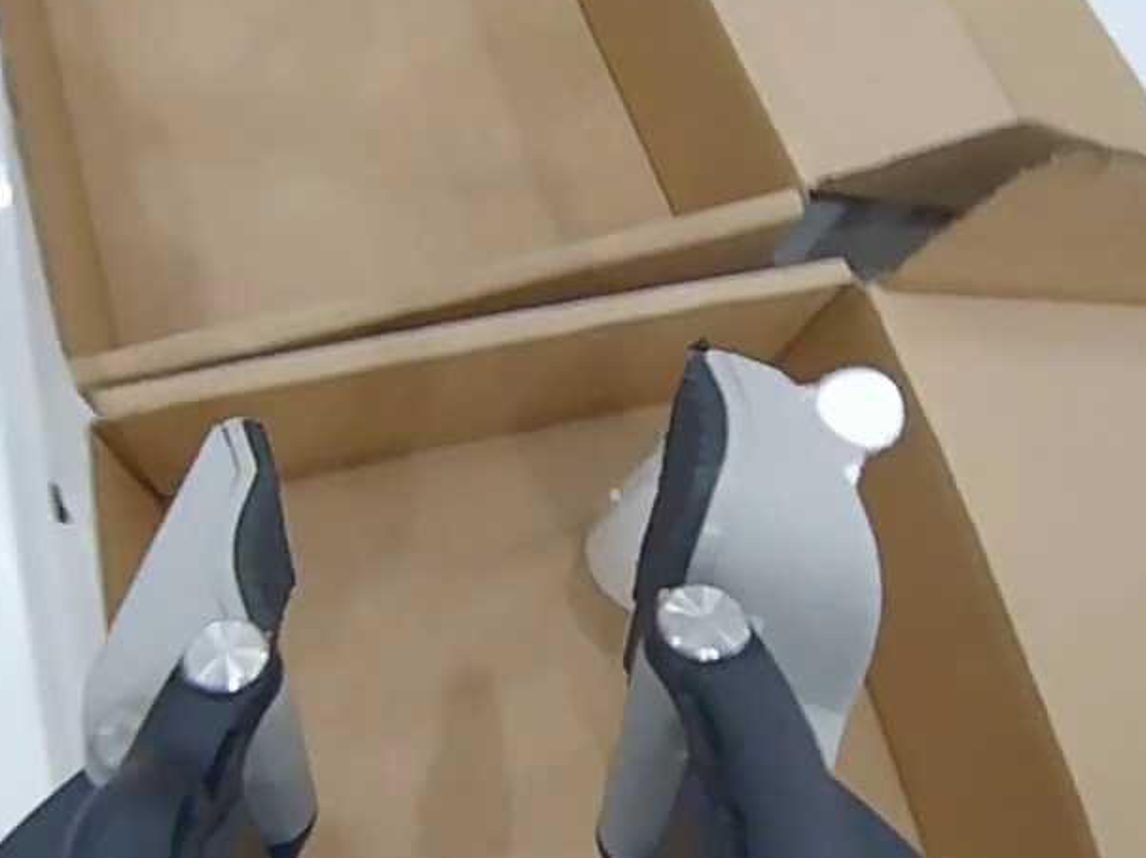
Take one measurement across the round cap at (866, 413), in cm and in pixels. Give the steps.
Real size ≈ 1.7 cm
Edge pixels: (835, 369), (890, 446)
Size in pixels = √((890 - 835)² + (446 - 369)²) = 95 px
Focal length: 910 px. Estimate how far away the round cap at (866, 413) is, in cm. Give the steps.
Distance = focal length × real size / size in pixels = 910 × 1.7 / 95 = 16.3 cm
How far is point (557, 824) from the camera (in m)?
0.26
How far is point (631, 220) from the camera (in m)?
0.33
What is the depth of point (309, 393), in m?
0.24
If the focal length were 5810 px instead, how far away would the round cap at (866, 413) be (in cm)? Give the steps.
Distance = focal length × real size / size in pixels = 5810 × 1.7 / 95 = 104.0 cm
